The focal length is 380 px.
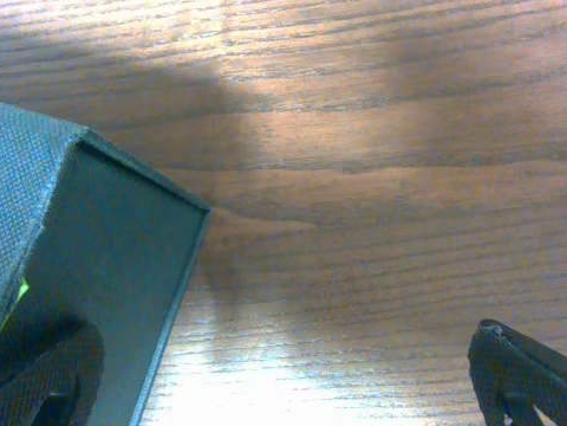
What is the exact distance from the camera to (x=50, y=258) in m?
0.078

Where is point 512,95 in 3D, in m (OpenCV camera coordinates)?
(0.089, -0.046, 0.147)

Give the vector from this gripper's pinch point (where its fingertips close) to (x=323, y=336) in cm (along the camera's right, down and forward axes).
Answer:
(1.5, 1.1, 4.6)

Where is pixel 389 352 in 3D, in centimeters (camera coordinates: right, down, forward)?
(3.8, 5.0, 13.7)

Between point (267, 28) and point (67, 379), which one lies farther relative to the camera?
point (267, 28)

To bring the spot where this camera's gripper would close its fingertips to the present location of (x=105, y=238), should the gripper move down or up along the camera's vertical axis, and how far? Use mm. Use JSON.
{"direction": "up", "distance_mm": 28}

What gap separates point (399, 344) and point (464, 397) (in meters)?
0.027

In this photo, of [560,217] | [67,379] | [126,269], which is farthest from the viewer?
[560,217]

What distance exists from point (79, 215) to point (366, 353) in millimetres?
105

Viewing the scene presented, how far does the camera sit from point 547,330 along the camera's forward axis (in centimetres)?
13.1

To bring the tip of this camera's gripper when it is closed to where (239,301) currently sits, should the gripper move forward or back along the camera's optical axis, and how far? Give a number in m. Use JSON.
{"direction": "forward", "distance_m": 0.052}

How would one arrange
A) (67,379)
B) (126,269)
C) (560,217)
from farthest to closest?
(560,217)
(126,269)
(67,379)

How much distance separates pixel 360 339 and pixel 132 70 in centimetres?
15.0

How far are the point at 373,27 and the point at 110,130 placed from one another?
0.122 meters

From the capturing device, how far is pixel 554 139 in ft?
0.467

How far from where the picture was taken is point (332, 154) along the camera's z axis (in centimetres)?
15.3

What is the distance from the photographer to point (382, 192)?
147 millimetres

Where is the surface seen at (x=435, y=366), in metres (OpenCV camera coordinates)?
(0.053, 0.054, 0.134)

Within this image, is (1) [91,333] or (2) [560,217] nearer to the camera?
(1) [91,333]

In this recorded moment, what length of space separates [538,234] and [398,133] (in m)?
0.062

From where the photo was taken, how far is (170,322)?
14.6 centimetres

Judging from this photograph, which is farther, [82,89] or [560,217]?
[82,89]

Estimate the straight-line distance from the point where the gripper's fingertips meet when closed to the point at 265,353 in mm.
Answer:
51

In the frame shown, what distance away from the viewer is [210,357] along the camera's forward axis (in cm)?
14.5

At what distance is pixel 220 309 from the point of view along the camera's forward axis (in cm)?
14.7

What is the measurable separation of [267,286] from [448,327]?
0.218 ft

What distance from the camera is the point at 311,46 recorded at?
6.40 inches
